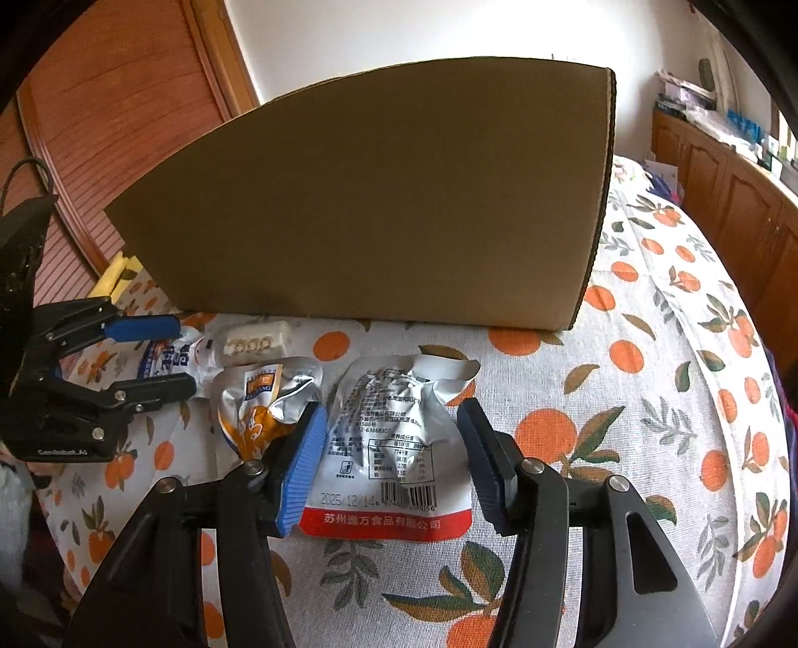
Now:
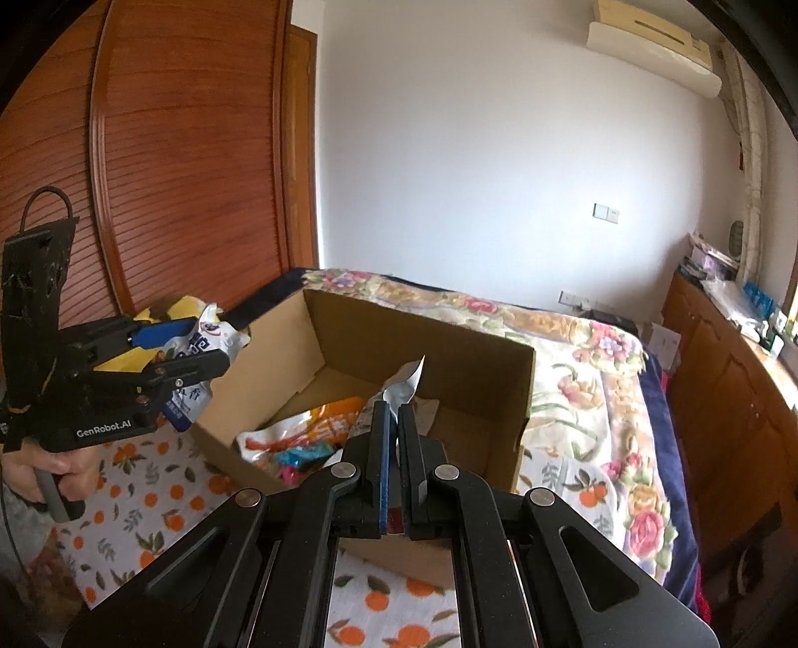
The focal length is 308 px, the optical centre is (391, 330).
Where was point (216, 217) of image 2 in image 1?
[168, 152]
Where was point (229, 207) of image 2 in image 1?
[178, 140]
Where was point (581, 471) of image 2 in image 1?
[641, 199]
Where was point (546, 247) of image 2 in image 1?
hidden
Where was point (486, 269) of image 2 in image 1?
hidden
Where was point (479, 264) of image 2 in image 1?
hidden
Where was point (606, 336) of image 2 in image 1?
hidden
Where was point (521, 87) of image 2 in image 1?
out of view
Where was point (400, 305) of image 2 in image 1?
hidden
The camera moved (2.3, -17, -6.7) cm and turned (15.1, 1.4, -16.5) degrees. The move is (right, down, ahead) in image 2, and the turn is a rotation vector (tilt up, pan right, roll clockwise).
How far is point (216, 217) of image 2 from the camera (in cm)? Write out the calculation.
Same point in image 1: (168, 152)
Lens distortion: too large to triangulate
Depth by eye ≈ 82.0 cm
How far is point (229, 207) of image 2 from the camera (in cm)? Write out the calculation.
Same point in image 1: (178, 140)
Lens distortion: too large to triangulate
Depth by eye ≈ 85.9 cm
